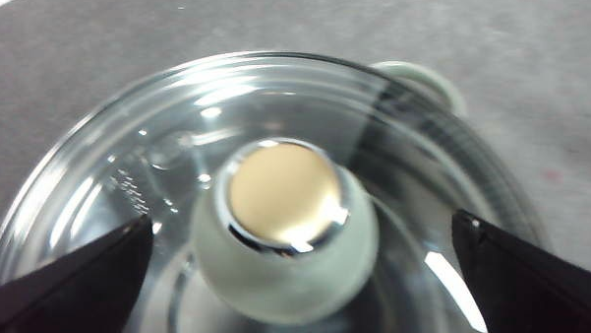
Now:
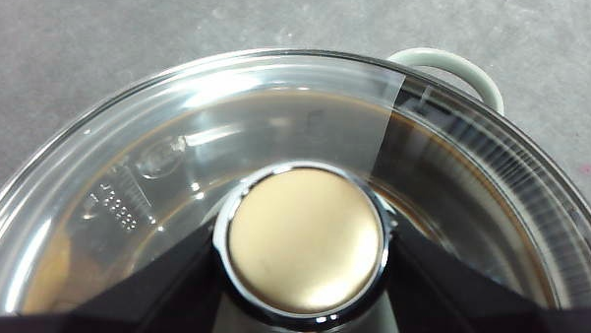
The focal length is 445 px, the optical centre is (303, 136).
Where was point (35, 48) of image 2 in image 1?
[53, 60]
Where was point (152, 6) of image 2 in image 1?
[160, 24]
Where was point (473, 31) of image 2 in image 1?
[449, 50]
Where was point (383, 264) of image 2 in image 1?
moved
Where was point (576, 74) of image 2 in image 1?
[541, 89]
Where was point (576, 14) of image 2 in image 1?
[543, 36]
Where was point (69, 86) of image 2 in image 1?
[84, 94]
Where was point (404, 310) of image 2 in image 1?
on the gripper
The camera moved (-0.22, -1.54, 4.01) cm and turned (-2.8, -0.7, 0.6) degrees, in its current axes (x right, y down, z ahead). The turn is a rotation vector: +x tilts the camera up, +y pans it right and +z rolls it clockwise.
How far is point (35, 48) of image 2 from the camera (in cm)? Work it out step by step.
Match in image 1: (53, 60)
Lens distortion: small
Without the rotation = (53, 60) rotated by (2.8, 0.7, -0.6) degrees = (57, 41)
Parallax in x = 57 - 35 = 22 px
Pixels from centre = 57 - 303 = -246 px
Depth = (focal length * move right - pixels from centre * move ahead) / parallax = (445 * (-0.22) - (-246) * 4.01) / 22 = (-97.9 - (-986.46)) / 22 = 888.56 / 22 = 40.4 cm
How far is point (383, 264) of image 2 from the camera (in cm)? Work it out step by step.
Match in image 1: it moved, so can't triangulate
Depth by eye ~ 10.1 cm
